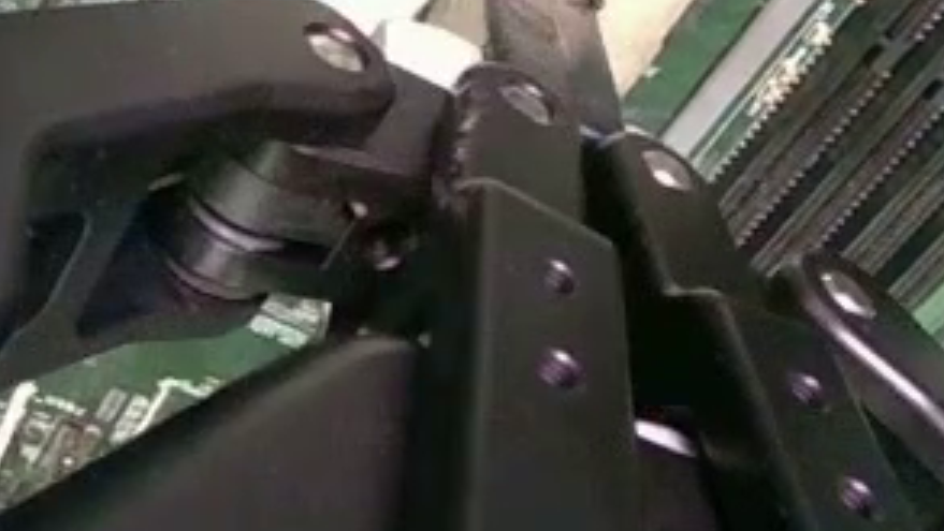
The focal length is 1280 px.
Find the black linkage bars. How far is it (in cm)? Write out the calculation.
Position in the image: (513, 387)
Edge pixels: (410, 445), (633, 445)
Apparent size = 633 - 410 = 223 px
True size ≈ 1.4 cm
Distance from the camera = focal length × true size / apparent size = 1280 × 1.4 / 223 = 8.0 cm
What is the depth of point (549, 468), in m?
0.072
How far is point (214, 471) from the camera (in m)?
0.070
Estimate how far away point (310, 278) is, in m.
0.111
